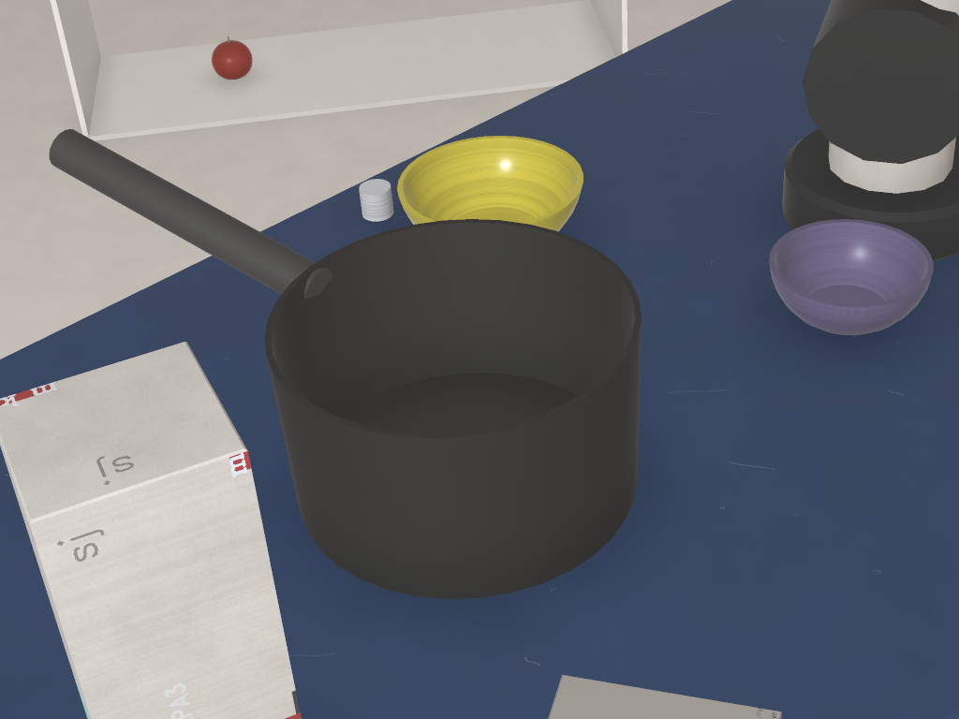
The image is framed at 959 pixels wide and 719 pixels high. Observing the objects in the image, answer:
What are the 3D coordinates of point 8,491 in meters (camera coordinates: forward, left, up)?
(0.790, 0.233, -0.066)

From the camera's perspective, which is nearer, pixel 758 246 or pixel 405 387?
pixel 405 387

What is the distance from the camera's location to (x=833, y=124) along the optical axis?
0.864 metres

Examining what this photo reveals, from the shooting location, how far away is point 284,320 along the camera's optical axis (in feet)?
2.434

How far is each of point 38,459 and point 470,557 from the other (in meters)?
0.245

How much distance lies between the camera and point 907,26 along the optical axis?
0.818 metres

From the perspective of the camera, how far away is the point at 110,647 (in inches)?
20.11

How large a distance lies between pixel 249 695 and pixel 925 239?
0.501 metres

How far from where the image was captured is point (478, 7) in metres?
2.704

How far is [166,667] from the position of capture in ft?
1.724

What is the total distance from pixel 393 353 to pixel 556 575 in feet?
0.537

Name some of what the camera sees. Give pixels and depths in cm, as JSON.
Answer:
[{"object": "cap", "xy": [376, 199], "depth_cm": 96.4}, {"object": "bowl", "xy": [850, 274], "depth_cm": 87.9}]

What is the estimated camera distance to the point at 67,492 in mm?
481

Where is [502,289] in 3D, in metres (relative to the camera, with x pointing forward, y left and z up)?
(0.804, -0.012, 0.035)

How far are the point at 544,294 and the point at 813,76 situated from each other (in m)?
0.197

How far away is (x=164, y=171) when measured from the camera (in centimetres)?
231.6

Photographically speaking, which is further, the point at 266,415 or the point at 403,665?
the point at 266,415

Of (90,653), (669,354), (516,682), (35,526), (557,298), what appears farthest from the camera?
(669,354)
